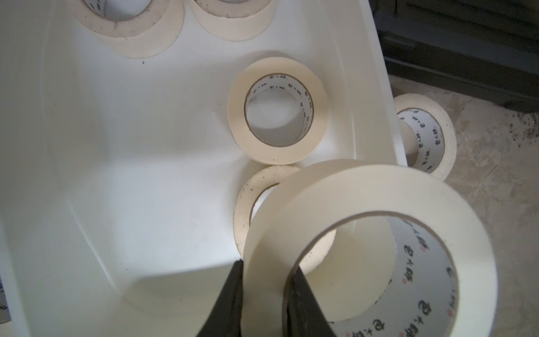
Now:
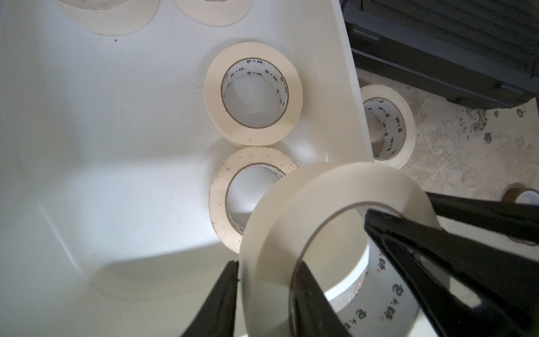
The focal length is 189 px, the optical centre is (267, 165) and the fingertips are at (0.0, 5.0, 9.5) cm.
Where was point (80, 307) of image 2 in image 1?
[115, 323]
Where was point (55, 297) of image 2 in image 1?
[93, 314]
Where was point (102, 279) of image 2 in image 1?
[134, 294]
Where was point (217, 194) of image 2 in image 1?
[241, 216]
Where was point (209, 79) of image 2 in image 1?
[231, 96]
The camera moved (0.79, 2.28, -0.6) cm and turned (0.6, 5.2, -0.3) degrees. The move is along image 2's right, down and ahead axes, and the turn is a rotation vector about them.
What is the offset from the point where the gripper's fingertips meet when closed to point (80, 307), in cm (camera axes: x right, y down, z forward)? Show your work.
In image 1: (115, 323)
Lens distortion: small
Corrected for the turn = (115, 323) rotated by (-0.6, -5.2, 0.3) degrees = (82, 339)
Disparity in y = 339 − 307 = 32 px
Pixels from centre = 339 − 165 = 174 px
Depth = (focal length × move down − pixels from centre × move ahead) / disparity = (189 × 2.28 − 174 × (-0.6)) / 32 = (430.92 − (-104.4)) / 32 = 535.32 / 32 = 16.7 cm
Right of the camera ≈ -16.6 cm
Down from the camera ≈ 11.8 cm
Offset = (right, down, depth) − fingertips = (-16.6, 11.8, 16.7) − (0.0, 5.0, 9.5) = (-16.6, 6.8, 7.2) cm
Would closing now pinch that exact spot? no
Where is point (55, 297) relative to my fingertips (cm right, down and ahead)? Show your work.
In image 1: (93, 314)
Lens distortion: small
Corrected for the turn = (93, 314) rotated by (-0.6, -5.2, 0.3) degrees = (56, 331)
Disparity in y = 331 − 297 = 34 px
Pixels from centre = 331 − 165 = 166 px
Depth = (focal length × move down − pixels from centre × move ahead) / disparity = (189 × 2.28 − 166 × (-0.6)) / 34 = (430.92 − (-99.6)) / 34 = 530.52 / 34 = 15.6 cm
Right of the camera ≈ -17.5 cm
Down from the camera ≈ 10.3 cm
Offset = (right, down, depth) − fingertips = (-17.5, 10.3, 15.6) − (0.0, 5.0, 9.5) = (-17.5, 5.3, 6.1) cm
Would closing now pinch that exact spot? no
